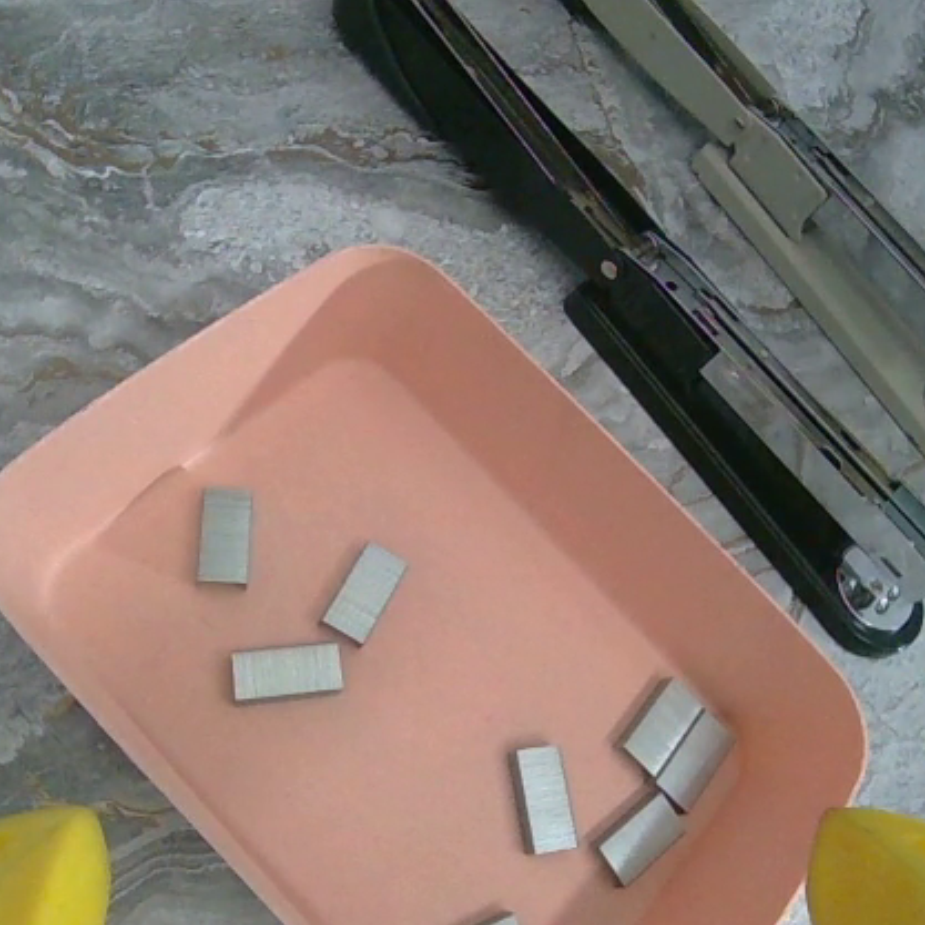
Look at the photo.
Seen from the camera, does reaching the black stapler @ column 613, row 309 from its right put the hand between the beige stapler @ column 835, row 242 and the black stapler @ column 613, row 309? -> yes
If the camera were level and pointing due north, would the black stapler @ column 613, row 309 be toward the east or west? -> east
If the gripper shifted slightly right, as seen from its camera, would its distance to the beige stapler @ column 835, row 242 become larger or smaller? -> smaller
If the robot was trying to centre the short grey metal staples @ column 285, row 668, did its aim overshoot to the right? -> yes
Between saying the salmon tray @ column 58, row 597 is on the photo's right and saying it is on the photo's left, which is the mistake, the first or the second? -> the first
